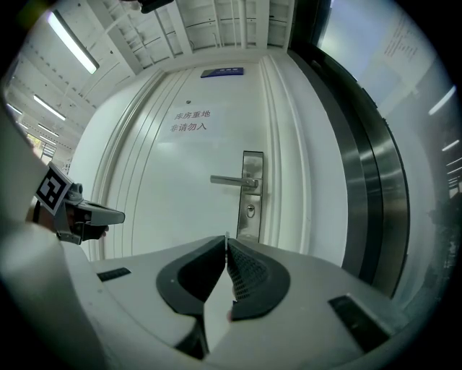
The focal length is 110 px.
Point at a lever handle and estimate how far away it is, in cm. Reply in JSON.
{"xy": [232, 180], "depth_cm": 29.2}
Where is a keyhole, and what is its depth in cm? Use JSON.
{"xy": [250, 209], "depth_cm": 32.9}
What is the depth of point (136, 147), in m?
0.457
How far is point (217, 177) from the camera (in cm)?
29.6
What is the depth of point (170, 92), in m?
0.555
